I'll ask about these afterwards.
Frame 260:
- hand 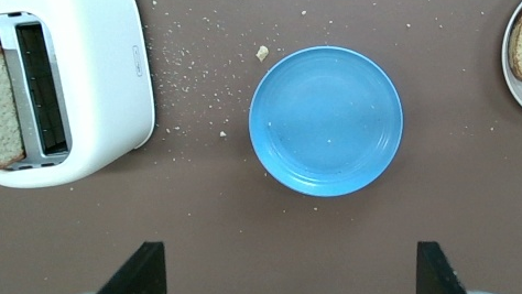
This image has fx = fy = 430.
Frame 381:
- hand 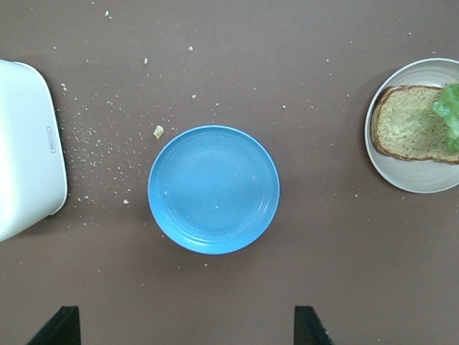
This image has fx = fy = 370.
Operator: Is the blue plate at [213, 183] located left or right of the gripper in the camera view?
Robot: right
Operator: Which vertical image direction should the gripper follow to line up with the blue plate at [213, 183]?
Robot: up
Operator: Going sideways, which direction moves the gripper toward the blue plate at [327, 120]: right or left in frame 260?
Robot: right
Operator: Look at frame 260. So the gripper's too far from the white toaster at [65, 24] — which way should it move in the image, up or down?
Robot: up
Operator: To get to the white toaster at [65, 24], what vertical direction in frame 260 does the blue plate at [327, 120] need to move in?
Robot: up
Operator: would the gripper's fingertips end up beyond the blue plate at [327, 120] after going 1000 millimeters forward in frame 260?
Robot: yep
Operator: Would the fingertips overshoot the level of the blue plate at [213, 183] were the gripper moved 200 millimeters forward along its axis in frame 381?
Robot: nope
